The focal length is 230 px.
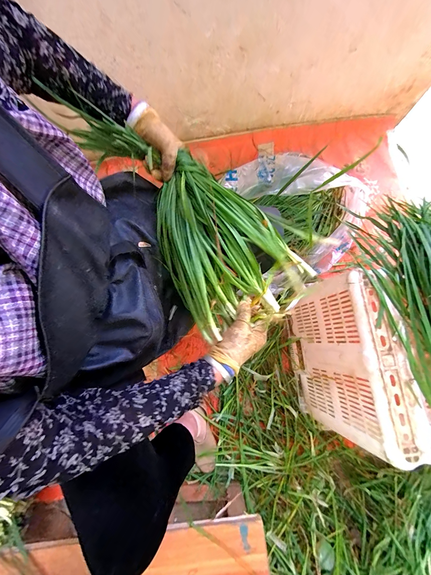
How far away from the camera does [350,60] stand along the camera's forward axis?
68.3 cm

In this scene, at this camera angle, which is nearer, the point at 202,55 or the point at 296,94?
the point at 202,55

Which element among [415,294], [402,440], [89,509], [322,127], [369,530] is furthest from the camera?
[322,127]

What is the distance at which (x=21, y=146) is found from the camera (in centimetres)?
19.3

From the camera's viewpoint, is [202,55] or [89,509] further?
[202,55]

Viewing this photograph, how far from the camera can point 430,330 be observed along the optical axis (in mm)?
450

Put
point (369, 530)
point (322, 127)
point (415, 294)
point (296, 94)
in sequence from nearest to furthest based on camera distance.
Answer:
point (415, 294) → point (369, 530) → point (296, 94) → point (322, 127)

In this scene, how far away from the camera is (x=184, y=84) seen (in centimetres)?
66.6

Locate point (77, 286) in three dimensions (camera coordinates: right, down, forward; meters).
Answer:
(-0.145, -0.001, 0.244)

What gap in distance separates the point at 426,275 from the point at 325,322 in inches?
8.93

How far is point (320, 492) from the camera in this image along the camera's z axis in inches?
26.29

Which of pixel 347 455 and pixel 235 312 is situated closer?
pixel 235 312

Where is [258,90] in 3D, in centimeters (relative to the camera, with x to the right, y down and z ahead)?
(13.3, -60.6, 71.4)

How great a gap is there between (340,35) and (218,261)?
731 millimetres

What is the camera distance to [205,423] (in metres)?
0.672

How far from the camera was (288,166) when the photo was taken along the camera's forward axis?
0.764 meters

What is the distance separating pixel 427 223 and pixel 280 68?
1.930 ft

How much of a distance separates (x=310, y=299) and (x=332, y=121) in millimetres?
695

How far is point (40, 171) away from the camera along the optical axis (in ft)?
0.677

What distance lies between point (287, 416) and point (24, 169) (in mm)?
814

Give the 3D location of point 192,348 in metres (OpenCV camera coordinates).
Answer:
(-0.079, 0.205, 0.787)

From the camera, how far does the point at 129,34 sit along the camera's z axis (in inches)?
21.04

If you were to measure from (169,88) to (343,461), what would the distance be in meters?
1.212
